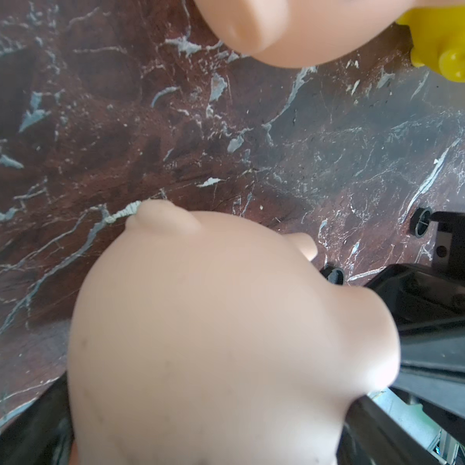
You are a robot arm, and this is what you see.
Do you need to move left to be aligned with the peach rounded plastic piggy bank near 275,355? Yes or no? No.
Need depth of the peach rounded plastic piggy bank near 275,355 from the camera. Answer in meters. 0.067 m.
